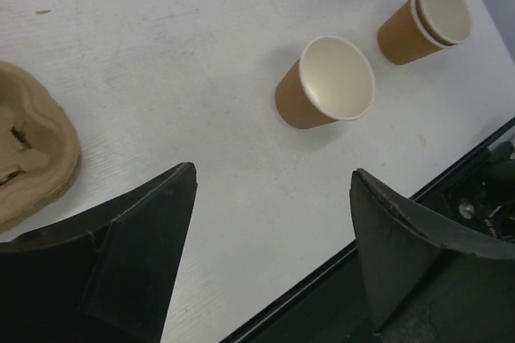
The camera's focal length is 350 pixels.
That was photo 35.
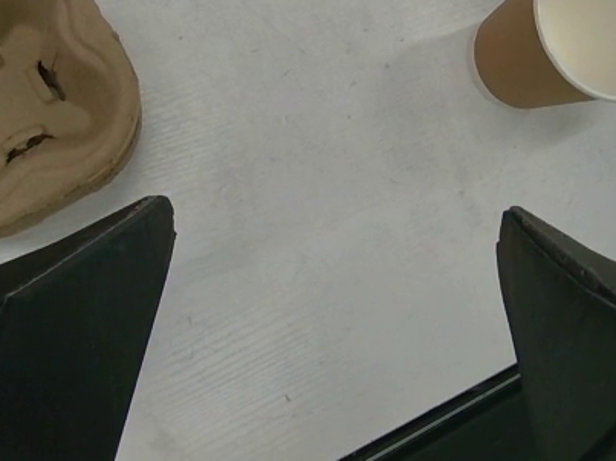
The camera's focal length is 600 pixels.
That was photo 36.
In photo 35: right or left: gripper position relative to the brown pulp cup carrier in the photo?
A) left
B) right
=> B
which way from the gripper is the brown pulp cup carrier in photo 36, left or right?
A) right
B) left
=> B
